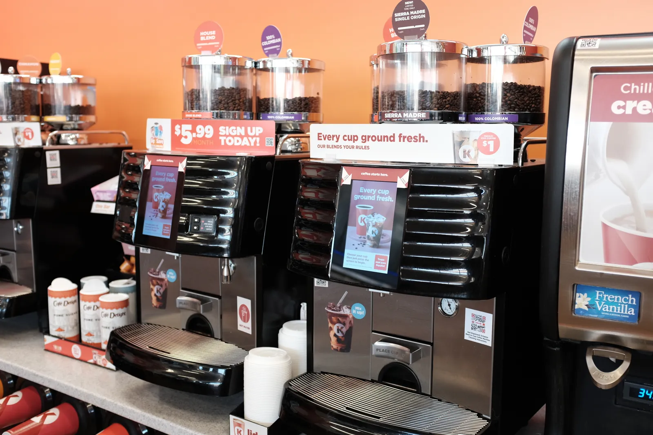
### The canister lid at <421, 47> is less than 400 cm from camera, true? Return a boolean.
true

